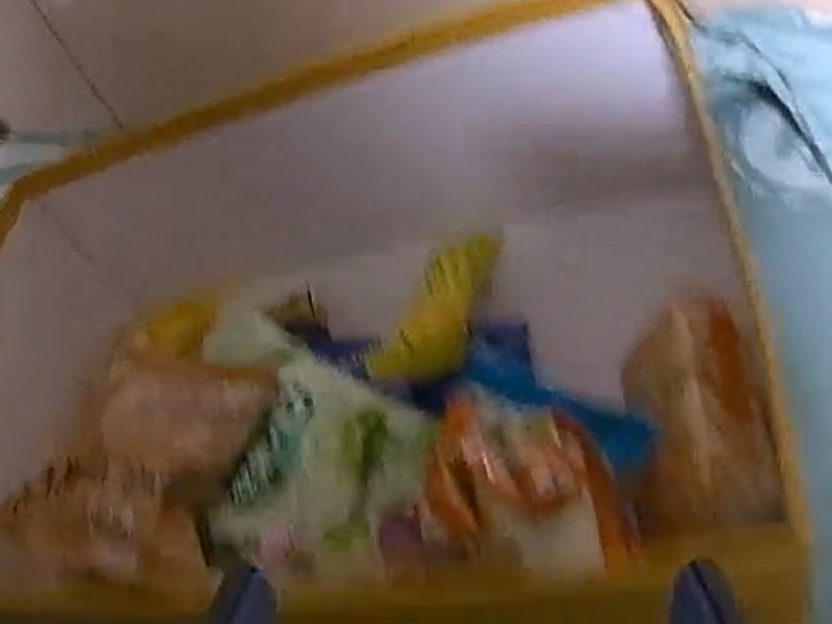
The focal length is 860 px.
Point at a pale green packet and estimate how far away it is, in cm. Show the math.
Pixel: (334, 466)
Endpoints: (240, 554), (340, 371)
Span in the image = √((340 − 240)² + (554 − 371)²) = 209 px
Real span ≈ 7.1 cm
Depth = focal length × real span / span in the image = 860 × 7.1 / 209 = 29.2 cm
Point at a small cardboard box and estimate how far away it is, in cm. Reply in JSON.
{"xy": [553, 119], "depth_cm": 34.3}
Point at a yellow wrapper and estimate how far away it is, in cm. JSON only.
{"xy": [428, 340], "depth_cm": 29.5}
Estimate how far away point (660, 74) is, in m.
0.32
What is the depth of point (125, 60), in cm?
45.6
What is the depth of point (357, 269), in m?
0.42
